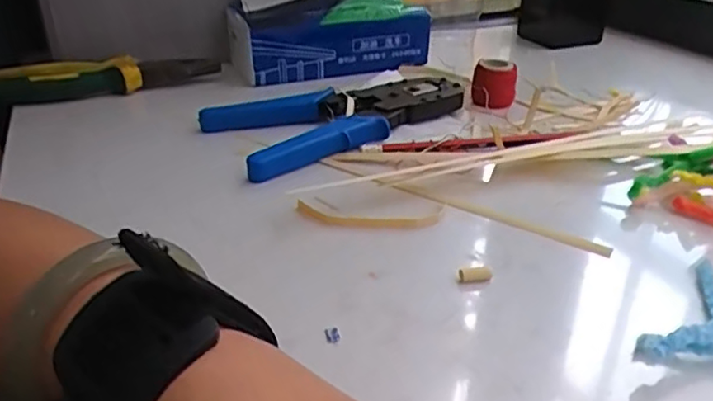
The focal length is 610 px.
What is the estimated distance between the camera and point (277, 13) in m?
0.555

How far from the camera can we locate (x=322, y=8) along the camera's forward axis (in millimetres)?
573

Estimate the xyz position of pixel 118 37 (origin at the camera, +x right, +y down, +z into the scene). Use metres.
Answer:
(-0.245, -0.168, 0.630)

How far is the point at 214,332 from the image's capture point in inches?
5.99

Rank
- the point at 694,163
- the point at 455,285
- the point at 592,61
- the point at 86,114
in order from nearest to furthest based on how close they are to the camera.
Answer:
the point at 455,285 < the point at 694,163 < the point at 86,114 < the point at 592,61

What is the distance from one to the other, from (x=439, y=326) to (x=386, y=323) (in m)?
0.023

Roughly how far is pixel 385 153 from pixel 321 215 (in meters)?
0.090

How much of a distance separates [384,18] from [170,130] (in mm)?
226

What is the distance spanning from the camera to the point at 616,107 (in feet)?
1.613

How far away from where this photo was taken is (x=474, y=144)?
1.369 feet

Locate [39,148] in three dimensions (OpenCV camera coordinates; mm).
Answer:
(-268, -44, 517)

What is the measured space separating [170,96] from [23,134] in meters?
0.122

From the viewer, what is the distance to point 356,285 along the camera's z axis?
28.4 centimetres

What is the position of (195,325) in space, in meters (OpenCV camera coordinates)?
(-0.040, 0.031, 0.152)

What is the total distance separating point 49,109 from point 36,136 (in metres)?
0.029

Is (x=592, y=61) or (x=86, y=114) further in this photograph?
(x=592, y=61)

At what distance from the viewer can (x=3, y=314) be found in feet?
0.617

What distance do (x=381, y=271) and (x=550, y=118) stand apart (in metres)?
0.244

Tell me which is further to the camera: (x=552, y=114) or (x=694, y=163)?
(x=552, y=114)

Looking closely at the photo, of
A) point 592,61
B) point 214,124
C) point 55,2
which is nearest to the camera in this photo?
point 214,124

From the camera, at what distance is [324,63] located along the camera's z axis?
55.3 centimetres

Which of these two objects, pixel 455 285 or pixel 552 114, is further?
pixel 552 114

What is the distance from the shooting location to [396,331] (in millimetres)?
261
